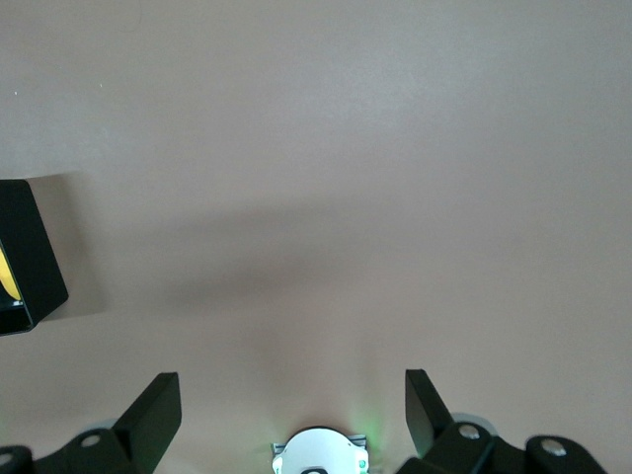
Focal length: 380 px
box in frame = Yes.
